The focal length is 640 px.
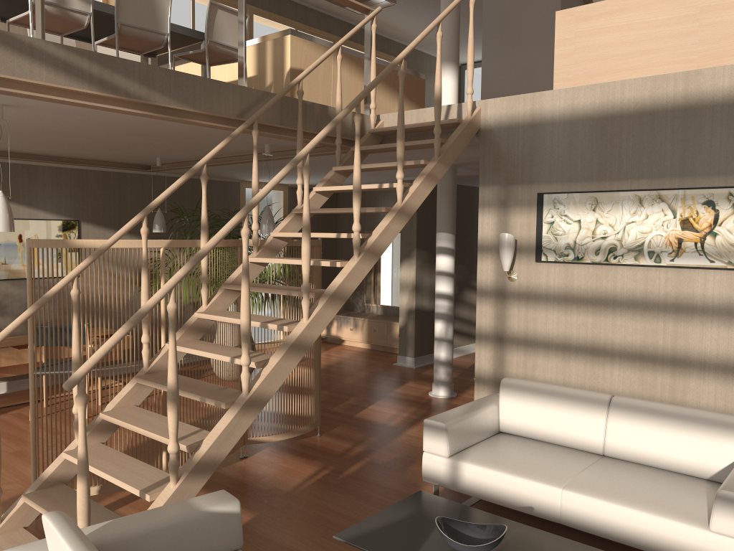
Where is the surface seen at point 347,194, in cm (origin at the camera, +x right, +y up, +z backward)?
(-31, 128, -1012)

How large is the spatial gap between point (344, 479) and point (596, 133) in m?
2.89

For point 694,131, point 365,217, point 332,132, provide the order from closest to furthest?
point 694,131 < point 332,132 < point 365,217

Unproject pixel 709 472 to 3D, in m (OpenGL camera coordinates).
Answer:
(1.84, -1.05, -3.40)

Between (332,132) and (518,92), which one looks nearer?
(332,132)

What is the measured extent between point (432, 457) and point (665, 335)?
1.65 m

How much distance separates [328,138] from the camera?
5135 millimetres

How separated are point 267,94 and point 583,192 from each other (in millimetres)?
2311

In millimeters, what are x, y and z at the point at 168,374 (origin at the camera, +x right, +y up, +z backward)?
(-894, -445, -2868)

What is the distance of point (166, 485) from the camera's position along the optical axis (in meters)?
2.99

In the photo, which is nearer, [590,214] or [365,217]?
[590,214]

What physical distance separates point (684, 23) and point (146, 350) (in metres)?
3.91

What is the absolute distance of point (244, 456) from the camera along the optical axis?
4787 mm

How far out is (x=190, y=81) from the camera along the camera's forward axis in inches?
160

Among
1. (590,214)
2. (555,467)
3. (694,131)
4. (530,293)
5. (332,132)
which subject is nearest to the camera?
(555,467)

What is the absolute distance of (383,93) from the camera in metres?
7.15

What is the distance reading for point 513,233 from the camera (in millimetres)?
4638

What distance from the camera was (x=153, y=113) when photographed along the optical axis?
3881 mm

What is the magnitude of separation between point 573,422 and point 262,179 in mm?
5731

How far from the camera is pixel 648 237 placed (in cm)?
402

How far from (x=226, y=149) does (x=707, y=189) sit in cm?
413

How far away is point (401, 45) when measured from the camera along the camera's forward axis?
11336 mm

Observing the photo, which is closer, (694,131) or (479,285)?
(694,131)
